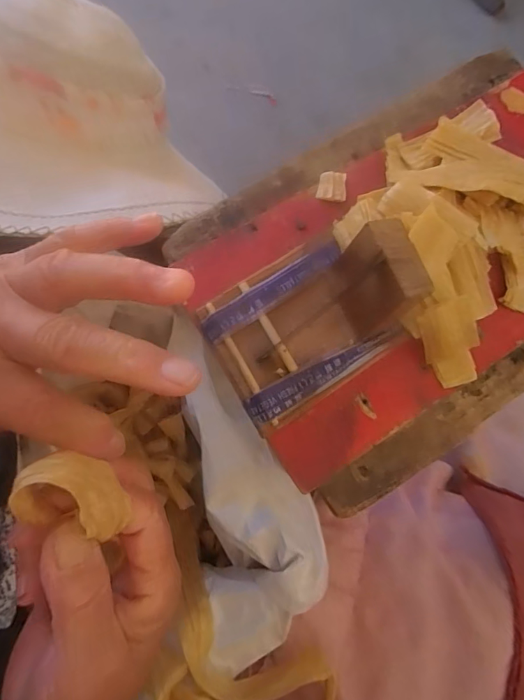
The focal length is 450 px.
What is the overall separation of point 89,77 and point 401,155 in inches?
9.22

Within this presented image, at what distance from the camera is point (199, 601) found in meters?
0.386

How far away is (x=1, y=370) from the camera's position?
174 mm

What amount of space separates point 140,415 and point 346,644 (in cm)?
29.0

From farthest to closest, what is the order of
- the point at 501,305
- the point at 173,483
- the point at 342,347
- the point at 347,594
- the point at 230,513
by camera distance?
the point at 347,594 → the point at 173,483 → the point at 230,513 → the point at 501,305 → the point at 342,347

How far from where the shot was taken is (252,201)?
32.2 centimetres

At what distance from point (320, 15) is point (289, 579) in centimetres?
108.0

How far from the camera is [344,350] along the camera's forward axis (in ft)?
0.873

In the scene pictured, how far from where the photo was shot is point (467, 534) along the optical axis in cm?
53.3

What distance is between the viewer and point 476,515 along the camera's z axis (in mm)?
586

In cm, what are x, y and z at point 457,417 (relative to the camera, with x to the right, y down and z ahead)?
(12.8, 4.3, 29.7)

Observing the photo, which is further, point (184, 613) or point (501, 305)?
point (184, 613)

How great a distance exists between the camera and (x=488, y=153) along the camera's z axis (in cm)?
30.0

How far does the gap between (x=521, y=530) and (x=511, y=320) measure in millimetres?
398

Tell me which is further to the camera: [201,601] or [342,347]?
[201,601]

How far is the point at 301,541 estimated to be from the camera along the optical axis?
0.360 m

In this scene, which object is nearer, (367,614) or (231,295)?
(231,295)

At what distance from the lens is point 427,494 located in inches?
22.76

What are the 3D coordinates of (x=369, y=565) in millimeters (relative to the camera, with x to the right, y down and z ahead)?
(113, 225, 488)

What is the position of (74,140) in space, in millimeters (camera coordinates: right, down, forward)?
(-140, -156, 325)

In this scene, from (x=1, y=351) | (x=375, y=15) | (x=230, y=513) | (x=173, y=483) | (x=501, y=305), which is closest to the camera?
(x=1, y=351)

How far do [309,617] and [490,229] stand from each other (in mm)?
394

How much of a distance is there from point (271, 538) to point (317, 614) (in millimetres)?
166
